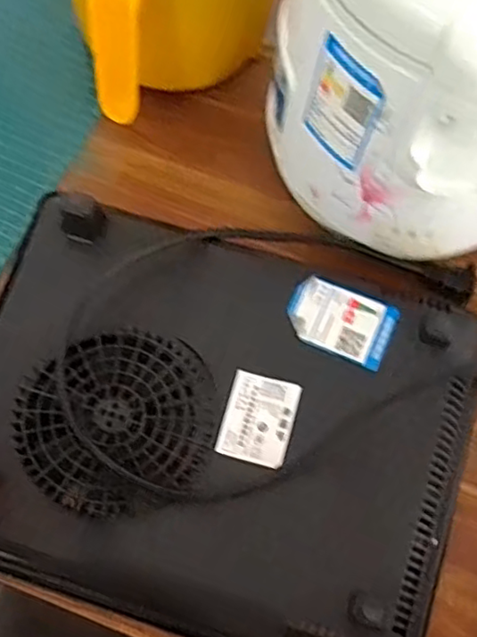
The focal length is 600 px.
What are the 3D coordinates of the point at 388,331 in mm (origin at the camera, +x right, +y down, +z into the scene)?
(94, 14, 400)

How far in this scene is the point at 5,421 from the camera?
0.36m

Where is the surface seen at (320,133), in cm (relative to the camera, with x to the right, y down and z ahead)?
(4.7, -10.4, 40.3)

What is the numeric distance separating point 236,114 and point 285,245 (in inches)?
6.36

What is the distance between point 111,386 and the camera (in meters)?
0.37

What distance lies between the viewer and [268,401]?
37.7 centimetres

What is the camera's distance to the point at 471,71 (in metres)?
0.32

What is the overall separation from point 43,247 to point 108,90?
4.90 inches

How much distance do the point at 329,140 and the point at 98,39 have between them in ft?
0.57

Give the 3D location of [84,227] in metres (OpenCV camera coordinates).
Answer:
(-0.108, -0.056, 0.434)

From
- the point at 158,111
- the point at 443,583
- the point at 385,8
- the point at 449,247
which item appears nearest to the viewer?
the point at 385,8

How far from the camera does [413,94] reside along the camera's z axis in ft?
1.12

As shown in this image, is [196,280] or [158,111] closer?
[196,280]

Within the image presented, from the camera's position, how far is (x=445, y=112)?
0.33 m

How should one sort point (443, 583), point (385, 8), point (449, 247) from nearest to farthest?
point (385, 8) < point (443, 583) < point (449, 247)

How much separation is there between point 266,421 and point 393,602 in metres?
0.13

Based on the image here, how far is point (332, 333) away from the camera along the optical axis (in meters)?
0.40

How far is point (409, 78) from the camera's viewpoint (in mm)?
337

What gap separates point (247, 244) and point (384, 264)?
104 millimetres

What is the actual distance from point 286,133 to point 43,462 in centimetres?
27.1

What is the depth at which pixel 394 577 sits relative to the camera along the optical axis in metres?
0.33

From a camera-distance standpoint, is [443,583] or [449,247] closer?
[443,583]
